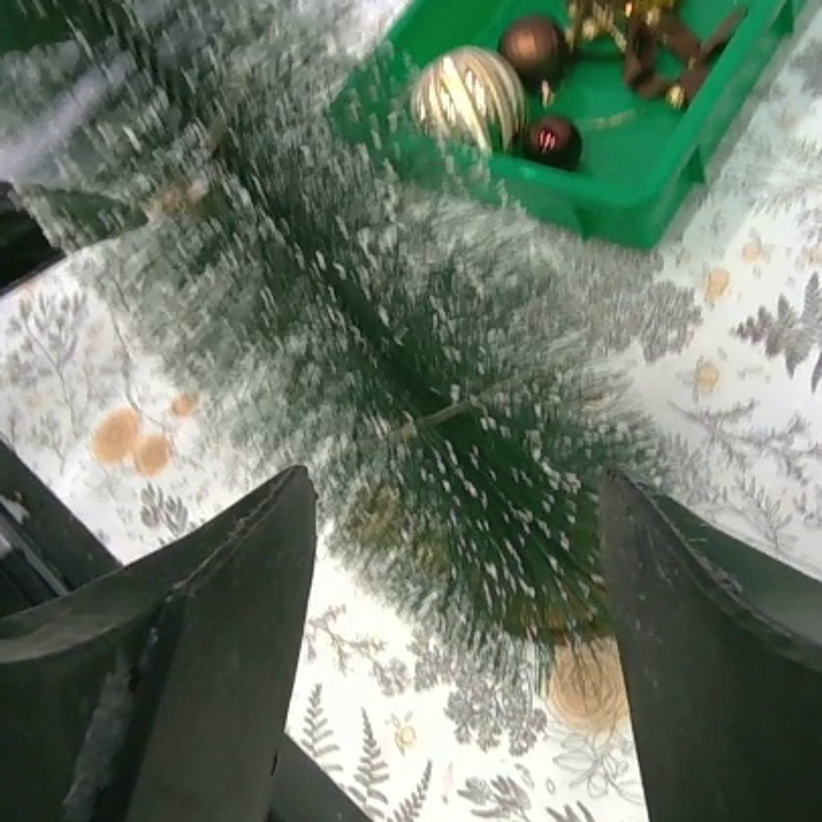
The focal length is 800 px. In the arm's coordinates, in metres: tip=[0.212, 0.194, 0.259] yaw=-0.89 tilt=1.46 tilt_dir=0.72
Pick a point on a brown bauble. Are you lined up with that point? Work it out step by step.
Brown bauble: pixel (531, 43)
Going straight down, the gripper lands at: (662, 720)
Offset right in the picture ≈ -0.018 m
Offset up in the picture ≈ 0.407 m
Picture right, in the arm's axes = (cos(yaw), sin(yaw)) = (cos(-0.89), sin(-0.89)) = (0.629, -0.777)
Picture up, in the arm's axes = (-sin(yaw), cos(yaw)) = (0.777, 0.629)
Move = offset right * picture right + offset up * picture up = -0.018 * (0.629, -0.777) + 0.407 * (0.777, 0.629) = (0.305, 0.270) m
Target = tip + move = (0.212, 0.194) + (0.305, 0.270) = (0.517, 0.464) m
Distance to move = sqrt(0.305^2 + 0.270^2) = 0.407 m
Lined up (within 0.02 m)? 0.407 >= 0.02, so no
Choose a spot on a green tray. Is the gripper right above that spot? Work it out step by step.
Green tray: pixel (630, 158)
Going straight down, the gripper lands at: (662, 720)
Offset right in the picture ≈ 0.030 m (measured parallel to the ground, though from here the point appears left of the landing spot)
Offset up in the picture ≈ 0.321 m
Picture right, in the arm's axes = (cos(yaw), sin(yaw)) = (cos(-0.89), sin(-0.89)) = (0.629, -0.777)
Picture up, in the arm's axes = (-sin(yaw), cos(yaw)) = (0.777, 0.629)
Move = offset right * picture right + offset up * picture up = 0.030 * (0.629, -0.777) + 0.321 * (0.777, 0.629) = (0.268, 0.179) m
Target = tip + move = (0.212, 0.194) + (0.268, 0.179) = (0.480, 0.373) m
Distance to move = sqrt(0.268^2 + 0.179^2) = 0.322 m
Lined up (within 0.02 m)? 0.322 >= 0.02, so no
